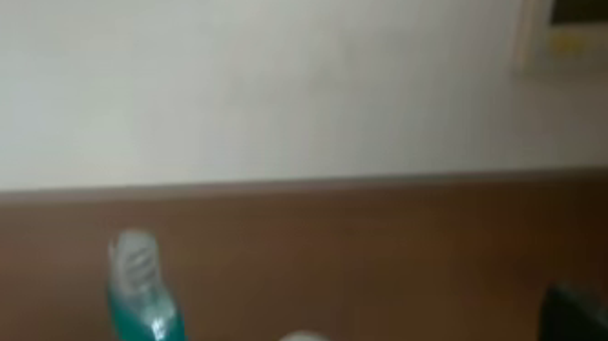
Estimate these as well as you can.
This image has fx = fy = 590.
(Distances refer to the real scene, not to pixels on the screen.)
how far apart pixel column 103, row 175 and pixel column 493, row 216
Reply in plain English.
Approximately 0.459m.
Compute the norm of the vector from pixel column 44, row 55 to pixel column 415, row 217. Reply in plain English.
Straight line: 0.455m.
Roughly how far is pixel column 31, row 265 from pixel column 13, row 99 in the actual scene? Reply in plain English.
Roughly 0.197m in a straight line.
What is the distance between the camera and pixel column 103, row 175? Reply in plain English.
Its depth is about 0.720m.
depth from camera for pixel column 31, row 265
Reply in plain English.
Roughly 0.602m from the viewpoint.
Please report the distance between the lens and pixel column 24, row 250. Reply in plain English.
Somewhere near 0.621m.
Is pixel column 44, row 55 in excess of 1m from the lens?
No
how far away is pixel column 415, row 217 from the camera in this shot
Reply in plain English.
Close to 0.696m.
